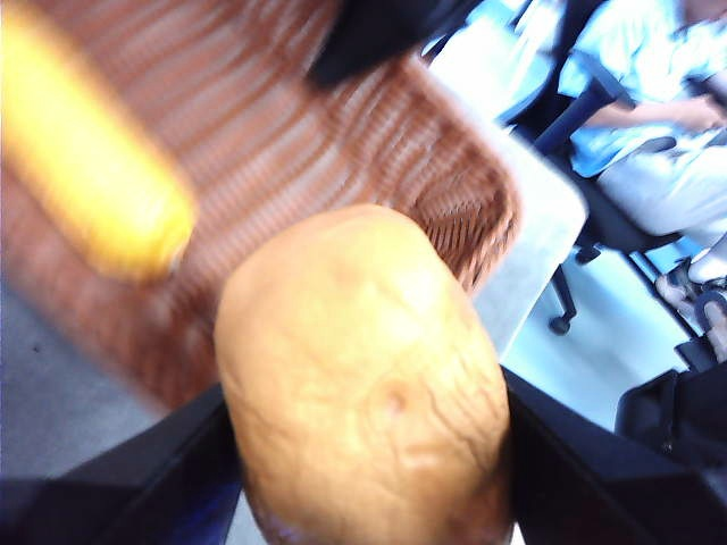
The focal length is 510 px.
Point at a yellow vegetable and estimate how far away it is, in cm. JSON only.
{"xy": [80, 159], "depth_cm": 21.4}
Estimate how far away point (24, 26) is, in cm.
22.4
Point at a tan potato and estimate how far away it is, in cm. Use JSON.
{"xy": [364, 387], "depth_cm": 10.8}
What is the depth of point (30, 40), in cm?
22.1
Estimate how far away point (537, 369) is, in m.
1.643
